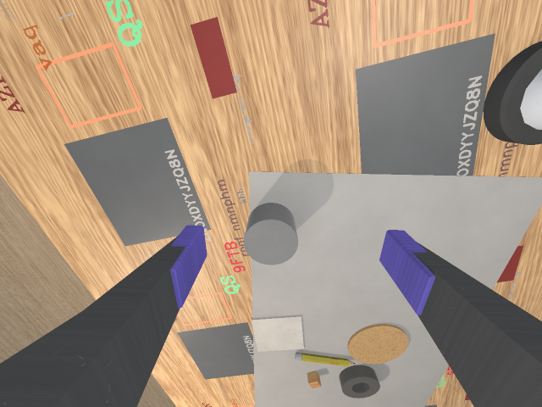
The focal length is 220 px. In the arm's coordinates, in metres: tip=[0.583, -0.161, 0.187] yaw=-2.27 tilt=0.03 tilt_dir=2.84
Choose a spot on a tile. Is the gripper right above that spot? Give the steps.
Tile: pixel (278, 333)
Spot straight below the gripper: (282, 168)
Error right in the picture ≈ 0.001 m
Error up in the picture ≈ -0.273 m
Picture right, in the arm's axes = (cos(yaw), sin(yaw)) = (cos(-2.27), sin(-2.27)) = (-0.644, -0.765)
Picture up, in the arm's axes = (-sin(yaw), cos(yaw)) = (0.765, -0.644)
Move = error right · picture right + error up · picture up = 0.001 · (-0.644, -0.765) + (-0.273) · (0.765, -0.644) = (-0.209, 0.175) m
Target = tip + move = (0.583, -0.161) + (-0.209, 0.175) = (0.374, 0.014) m
Distance to move = √((-0.209)² + 0.175²) = 0.273 m
Lined up (within 0.02 m)? 0.273 ≥ 0.02, so no
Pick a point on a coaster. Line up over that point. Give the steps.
Coaster: pixel (378, 343)
Spot straight below the gripper: (282, 168)
Error right in the picture ≈ 0.166 m
Error up in the picture ≈ -0.292 m
Picture right, in the arm's axes = (cos(yaw), sin(yaw)) = (cos(-2.27), sin(-2.27)) = (-0.644, -0.765)
Picture up, in the arm's axes = (-sin(yaw), cos(yaw)) = (0.765, -0.644)
Move = error right · picture right + error up · picture up = 0.166 · (-0.644, -0.765) + (-0.292) · (0.765, -0.644) = (-0.330, 0.061) m
Target = tip + move = (0.583, -0.161) + (-0.330, 0.061) = (0.253, -0.100) m
Distance to move = √((-0.330)² + 0.061²) = 0.336 m
Lined up already (within 0.02 m)? 0.336 ≥ 0.02, so no
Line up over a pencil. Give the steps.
Pencil: pixel (323, 359)
Spot straight below the gripper: (282, 168)
Error right in the picture ≈ 0.079 m
Error up in the picture ≈ -0.330 m
Picture right, in the arm's axes = (cos(yaw), sin(yaw)) = (cos(-2.27), sin(-2.27)) = (-0.644, -0.765)
Picture up, in the arm's axes = (-sin(yaw), cos(yaw)) = (0.765, -0.644)
Move = error right · picture right + error up · picture up = 0.079 · (-0.644, -0.765) + (-0.330) · (0.765, -0.644) = (-0.303, 0.152) m
Target = tip + move = (0.583, -0.161) + (-0.303, 0.152) = (0.280, -0.009) m
Distance to move = √((-0.303)² + 0.152²) = 0.339 m
Lined up already (within 0.02 m)? 0.339 ≥ 0.02, so no
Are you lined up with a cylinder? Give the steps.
Cylinder: pixel (271, 234)
Spot straight below the gripper: (282, 168)
Error right in the picture ≈ -0.012 m
Error up in the picture ≈ -0.059 m
Picture right, in the arm's axes = (cos(yaw), sin(yaw)) = (cos(-2.27), sin(-2.27)) = (-0.644, -0.765)
Picture up, in the arm's axes = (-sin(yaw), cos(yaw)) = (0.765, -0.644)
Move = error right · picture right + error up · picture up = -0.012 · (-0.644, -0.765) + (-0.059) · (0.765, -0.644) = (-0.037, 0.047) m
Target = tip + move = (0.583, -0.161) + (-0.037, 0.047) = (0.546, -0.114) m
Distance to move = √((-0.037)² + 0.047²) = 0.060 m
Lined up (within 0.02 m)? 0.060 ≥ 0.02, so no
